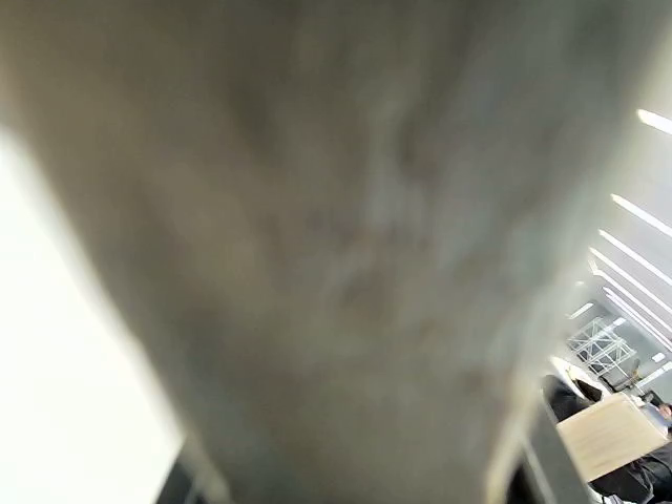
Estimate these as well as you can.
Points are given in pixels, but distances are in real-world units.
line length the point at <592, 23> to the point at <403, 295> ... 1.9 inches
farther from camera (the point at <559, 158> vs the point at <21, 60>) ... The point at <21, 60>
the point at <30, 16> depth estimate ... 2.6 inches
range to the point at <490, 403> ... 2.2 inches
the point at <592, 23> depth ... 1.7 inches
